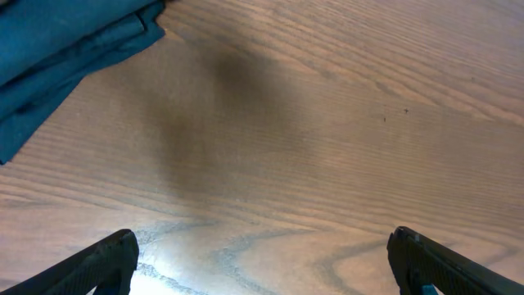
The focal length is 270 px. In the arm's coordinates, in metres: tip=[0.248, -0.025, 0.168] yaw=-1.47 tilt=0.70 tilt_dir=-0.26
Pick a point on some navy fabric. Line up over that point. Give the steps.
Navy fabric: at (57, 49)
Spot straight below the gripper: (211, 213)
Error right in the picture ~ -0.131 m
Error up in the picture ~ 0.129 m
Picture right, in the arm's axes = (cos(yaw), sin(yaw)) = (cos(-1.47), sin(-1.47)) = (0.101, -0.995)
Picture up, in the arm's axes = (-sin(yaw), cos(yaw)) = (0.995, 0.101)
Move = error right * picture right + error up * picture up = -0.131 * (0.101, -0.995) + 0.129 * (0.995, 0.101) = (0.115, 0.143) m
Goal = tip + move = (0.248, -0.025) + (0.115, 0.143) = (0.363, 0.118) m
Distance to move = sqrt(0.115**2 + 0.143**2) = 0.184 m
Lined up before the move (within 0.02 m)? 0.184 >= 0.02, so no
